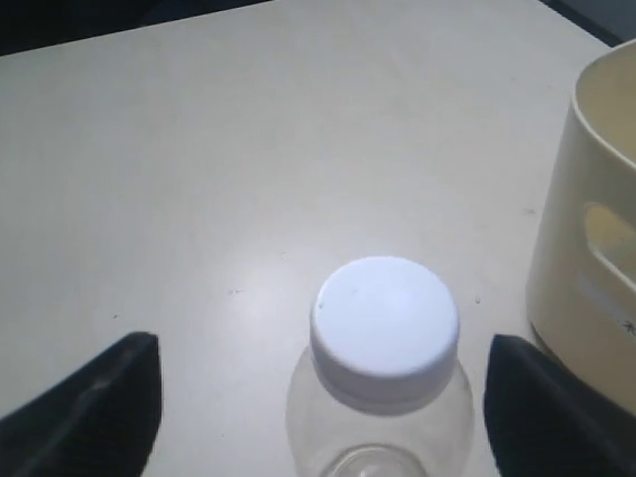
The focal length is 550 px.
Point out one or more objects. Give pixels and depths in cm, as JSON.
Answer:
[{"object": "white cap", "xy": [385, 319], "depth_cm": 13.4}]

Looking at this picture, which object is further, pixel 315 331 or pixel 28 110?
pixel 28 110

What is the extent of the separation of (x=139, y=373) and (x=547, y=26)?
58.1 cm

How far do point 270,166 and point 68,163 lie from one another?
16.5 cm

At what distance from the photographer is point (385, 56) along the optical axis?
0.536m

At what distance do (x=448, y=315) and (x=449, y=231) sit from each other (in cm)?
24.4

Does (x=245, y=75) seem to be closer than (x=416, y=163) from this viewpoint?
No

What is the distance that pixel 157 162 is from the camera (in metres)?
0.443

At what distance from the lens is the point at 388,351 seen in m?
0.127

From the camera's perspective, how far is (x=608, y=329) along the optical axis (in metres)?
0.249

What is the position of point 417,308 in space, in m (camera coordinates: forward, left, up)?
(0.135, -0.024, -0.017)

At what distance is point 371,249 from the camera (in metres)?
0.364

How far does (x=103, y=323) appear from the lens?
0.337 metres

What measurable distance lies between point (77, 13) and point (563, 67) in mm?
600

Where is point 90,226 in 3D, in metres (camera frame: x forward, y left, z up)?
(0.396, 0.161, 0.008)

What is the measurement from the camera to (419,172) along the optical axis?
41.4 cm

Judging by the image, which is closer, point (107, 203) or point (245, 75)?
point (107, 203)

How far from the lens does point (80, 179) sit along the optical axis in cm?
43.4
